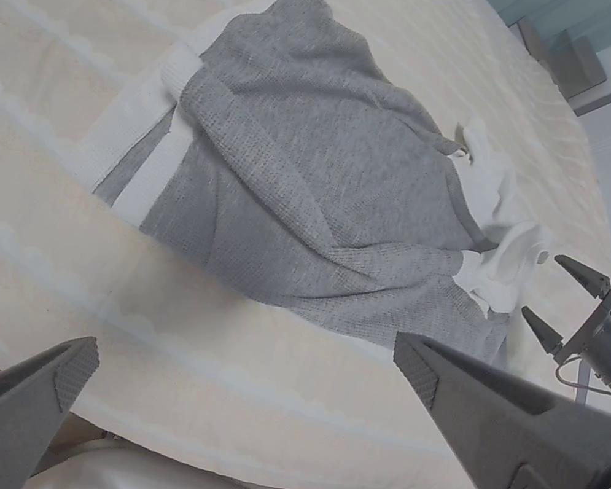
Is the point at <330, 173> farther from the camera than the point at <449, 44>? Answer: No
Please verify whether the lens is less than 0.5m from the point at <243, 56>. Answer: Yes
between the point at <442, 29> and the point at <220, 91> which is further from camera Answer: The point at <442, 29>
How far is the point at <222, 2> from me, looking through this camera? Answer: Approx. 0.269m
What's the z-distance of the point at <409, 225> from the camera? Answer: Approx. 0.362m
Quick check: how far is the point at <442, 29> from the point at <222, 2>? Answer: Approx. 0.528m
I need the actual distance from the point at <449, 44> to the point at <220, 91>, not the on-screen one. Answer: Approx. 0.602m
